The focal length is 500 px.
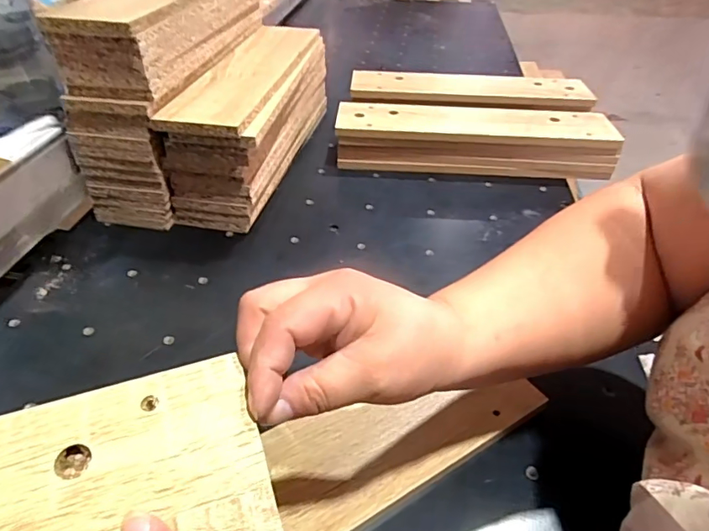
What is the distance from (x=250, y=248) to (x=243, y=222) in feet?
0.120

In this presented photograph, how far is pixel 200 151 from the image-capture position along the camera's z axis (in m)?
0.515

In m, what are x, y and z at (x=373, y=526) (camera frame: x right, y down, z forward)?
(0.012, 0.166, 0.319)

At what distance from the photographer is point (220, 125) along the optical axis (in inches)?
18.95

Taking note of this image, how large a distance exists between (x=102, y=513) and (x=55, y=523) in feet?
0.056

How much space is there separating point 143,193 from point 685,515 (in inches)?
20.95

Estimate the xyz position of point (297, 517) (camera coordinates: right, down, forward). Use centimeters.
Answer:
(-3.6, 15.8, 31.4)

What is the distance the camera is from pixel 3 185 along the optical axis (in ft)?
1.477

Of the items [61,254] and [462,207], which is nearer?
[61,254]

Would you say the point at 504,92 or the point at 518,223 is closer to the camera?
the point at 518,223

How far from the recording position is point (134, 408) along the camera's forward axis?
0.226 meters

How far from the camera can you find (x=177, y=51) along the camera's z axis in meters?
0.521

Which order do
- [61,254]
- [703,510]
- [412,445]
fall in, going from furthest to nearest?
[61,254] → [412,445] → [703,510]

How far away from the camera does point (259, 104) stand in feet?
1.762

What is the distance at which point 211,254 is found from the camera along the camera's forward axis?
0.543 m

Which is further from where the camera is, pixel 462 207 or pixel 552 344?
pixel 462 207

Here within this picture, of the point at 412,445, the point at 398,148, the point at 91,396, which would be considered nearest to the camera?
the point at 91,396

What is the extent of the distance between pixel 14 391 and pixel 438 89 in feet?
2.189

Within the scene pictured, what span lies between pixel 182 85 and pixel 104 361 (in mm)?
300

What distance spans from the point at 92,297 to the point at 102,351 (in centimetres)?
7.7

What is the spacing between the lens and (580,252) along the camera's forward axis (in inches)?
11.67

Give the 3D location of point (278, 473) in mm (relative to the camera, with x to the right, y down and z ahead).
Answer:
(-51, 139, 336)

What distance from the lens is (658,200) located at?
298 mm
